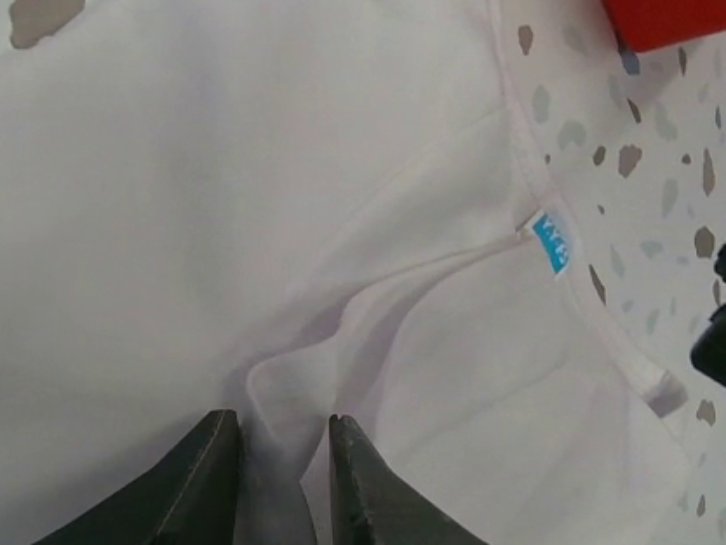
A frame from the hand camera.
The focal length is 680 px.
fingertip-to-white fabric near (x=244, y=194) distance - 5.5cm.
fingertip-to-small blue neck label near (x=545, y=228) lateral offset - 8.8cm to the right.
fingertip plane to the small blue neck label near (x=545, y=228) - 9.8cm.
